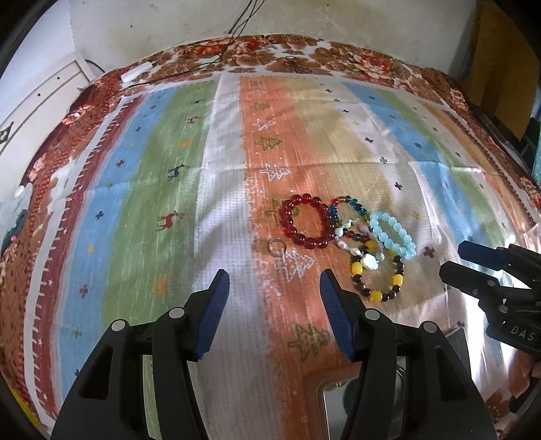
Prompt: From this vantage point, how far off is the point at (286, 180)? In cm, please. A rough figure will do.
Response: The point at (286, 180) sits about 28cm away.

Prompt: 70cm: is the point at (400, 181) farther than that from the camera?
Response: no

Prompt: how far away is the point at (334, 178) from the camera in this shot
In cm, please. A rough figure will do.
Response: About 29cm.

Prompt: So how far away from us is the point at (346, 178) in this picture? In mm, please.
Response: Its depth is about 285mm.

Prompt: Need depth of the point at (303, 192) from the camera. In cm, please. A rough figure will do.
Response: Approximately 27cm.

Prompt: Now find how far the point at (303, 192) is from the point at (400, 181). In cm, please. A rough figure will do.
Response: Roughly 17cm in a straight line.

